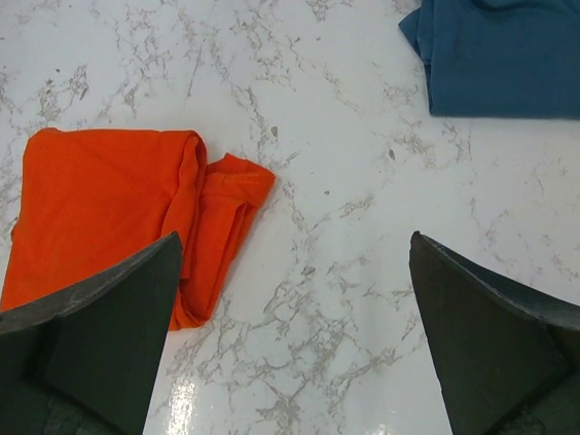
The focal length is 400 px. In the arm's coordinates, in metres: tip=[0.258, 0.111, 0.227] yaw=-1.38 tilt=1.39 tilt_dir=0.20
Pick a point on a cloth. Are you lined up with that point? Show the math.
Cloth: pixel (106, 192)
Going straight down, the gripper lands at: (320, 343)
Offset right in the picture ≈ -0.195 m
Offset up in the picture ≈ 0.132 m
Picture right, in the arm's axes = (cos(yaw), sin(yaw)) = (cos(-1.38), sin(-1.38)) = (0.190, -0.982)
Picture up, in the arm's axes = (-sin(yaw), cos(yaw)) = (0.982, 0.190)
Move = offset right × picture right + offset up × picture up = -0.195 × (0.190, -0.982) + 0.132 × (0.982, 0.190) = (0.093, 0.217) m
Target = tip + move = (0.258, 0.111) + (0.093, 0.217) = (0.351, 0.328) m
Distance to move = √(0.093² + 0.217²) = 0.236 m
Lined up (within 0.02 m)? 0.236 ≥ 0.02, so no
